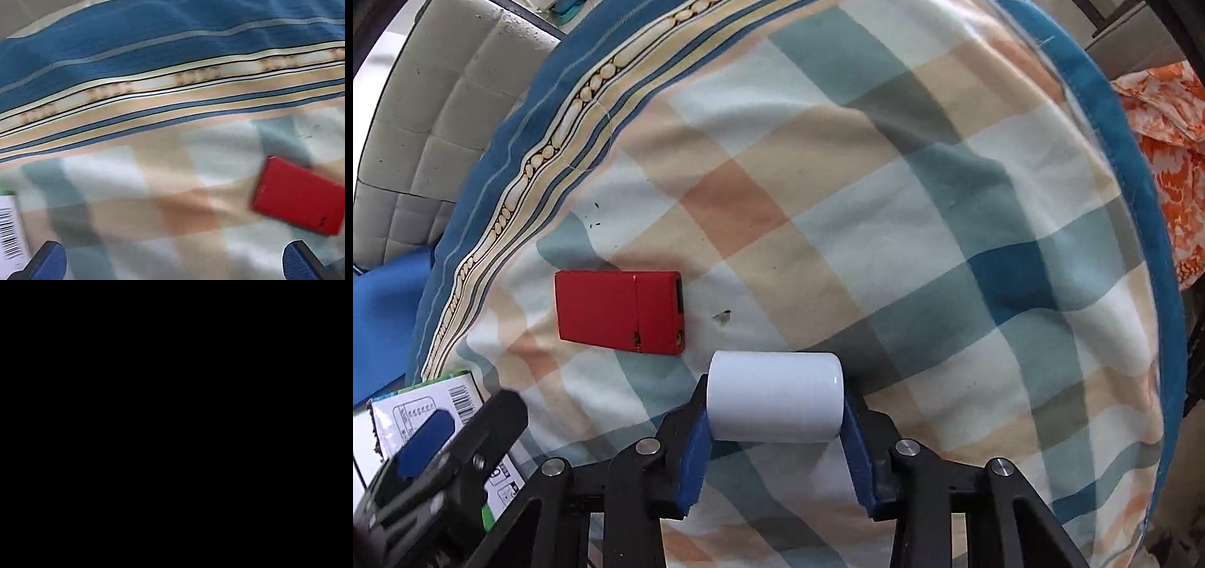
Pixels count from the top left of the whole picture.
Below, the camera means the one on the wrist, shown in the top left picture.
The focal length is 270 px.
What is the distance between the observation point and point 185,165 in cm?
15.4

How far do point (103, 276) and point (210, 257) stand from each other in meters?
0.070

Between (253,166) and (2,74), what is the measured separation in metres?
0.187

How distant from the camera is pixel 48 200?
15.6cm

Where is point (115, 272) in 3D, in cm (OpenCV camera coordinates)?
(-3.6, 8.3, 15.0)

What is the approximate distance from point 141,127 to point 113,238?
7.1cm

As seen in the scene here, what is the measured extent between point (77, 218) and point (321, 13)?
8.44 inches

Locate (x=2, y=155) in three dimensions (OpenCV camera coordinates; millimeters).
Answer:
(-117, 8, 156)

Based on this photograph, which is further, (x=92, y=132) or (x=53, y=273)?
(x=92, y=132)

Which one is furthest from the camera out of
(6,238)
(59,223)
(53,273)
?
(59,223)

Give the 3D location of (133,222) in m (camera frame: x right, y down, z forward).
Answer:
(-0.024, 0.049, 0.153)

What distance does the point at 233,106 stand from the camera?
0.155m

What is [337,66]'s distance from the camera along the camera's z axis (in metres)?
0.147

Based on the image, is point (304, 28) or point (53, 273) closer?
point (53, 273)

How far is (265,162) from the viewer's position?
5.99 inches

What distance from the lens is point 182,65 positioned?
0.156 m

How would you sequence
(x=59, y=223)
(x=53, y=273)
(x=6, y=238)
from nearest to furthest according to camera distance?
(x=53, y=273) → (x=6, y=238) → (x=59, y=223)

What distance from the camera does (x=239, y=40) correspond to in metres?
0.153

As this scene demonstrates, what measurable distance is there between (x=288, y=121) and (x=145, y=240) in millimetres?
114

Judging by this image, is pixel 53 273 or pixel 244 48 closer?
pixel 53 273

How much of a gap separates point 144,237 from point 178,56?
11.2 centimetres

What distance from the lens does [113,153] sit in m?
0.155

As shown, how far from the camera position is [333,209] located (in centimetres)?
14.4
